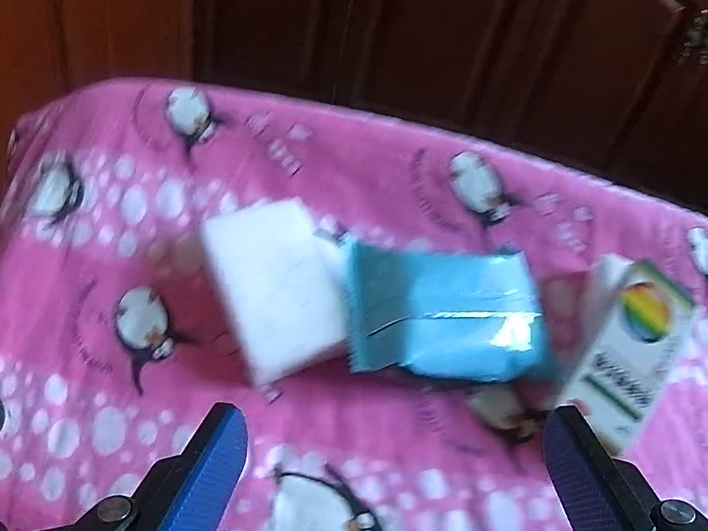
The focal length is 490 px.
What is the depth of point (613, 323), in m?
0.242
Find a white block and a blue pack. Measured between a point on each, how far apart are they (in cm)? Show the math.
White block: at (280, 285), depth ≈ 23.4 cm
Blue pack: at (425, 314), depth ≈ 22.8 cm
Offset in the image plane ≈ 7.1 cm
Depth offset = 23.4 - 22.8 = 0.6 cm
Total distance = sqrt(offset in the image plane^2 + depth offset^2) = sqrt(7.1^2 + 0.6^2) = 7.1 cm
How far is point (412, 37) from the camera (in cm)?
102.9
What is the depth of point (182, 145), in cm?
28.0
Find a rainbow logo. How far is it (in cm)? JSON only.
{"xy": [646, 310], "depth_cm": 24.5}
